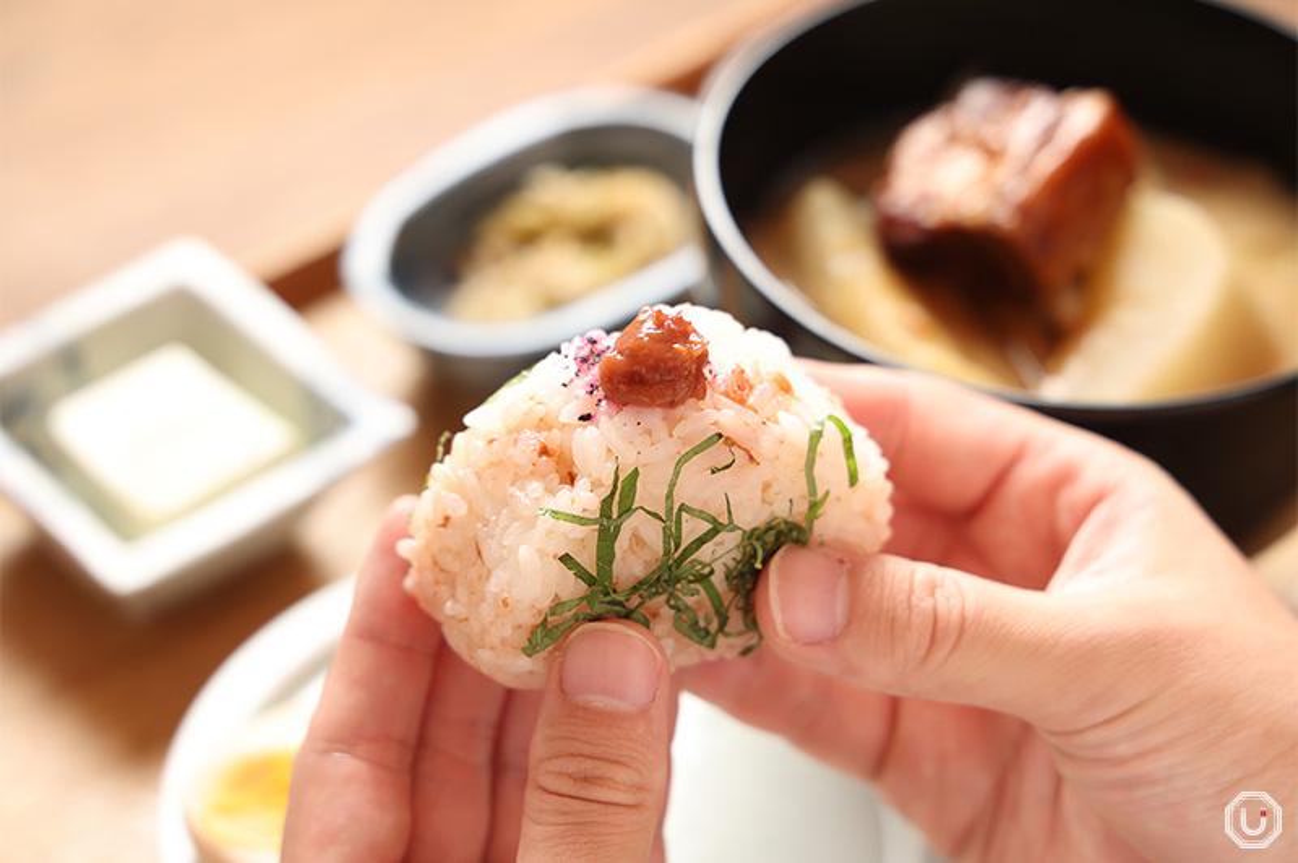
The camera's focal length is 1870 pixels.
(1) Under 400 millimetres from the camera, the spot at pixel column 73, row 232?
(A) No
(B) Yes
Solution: A
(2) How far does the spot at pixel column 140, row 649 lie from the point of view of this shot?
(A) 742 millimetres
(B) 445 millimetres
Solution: B
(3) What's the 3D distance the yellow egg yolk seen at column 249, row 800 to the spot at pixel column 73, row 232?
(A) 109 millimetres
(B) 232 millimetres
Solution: B
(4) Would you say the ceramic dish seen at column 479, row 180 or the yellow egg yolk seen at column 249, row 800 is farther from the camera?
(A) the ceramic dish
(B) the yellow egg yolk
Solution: A
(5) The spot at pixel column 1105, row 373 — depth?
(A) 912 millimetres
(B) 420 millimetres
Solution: B
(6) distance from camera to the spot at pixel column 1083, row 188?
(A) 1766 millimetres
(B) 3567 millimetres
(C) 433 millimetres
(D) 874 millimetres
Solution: C
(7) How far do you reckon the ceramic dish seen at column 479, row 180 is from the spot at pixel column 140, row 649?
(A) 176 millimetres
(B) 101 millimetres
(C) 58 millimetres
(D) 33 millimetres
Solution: A
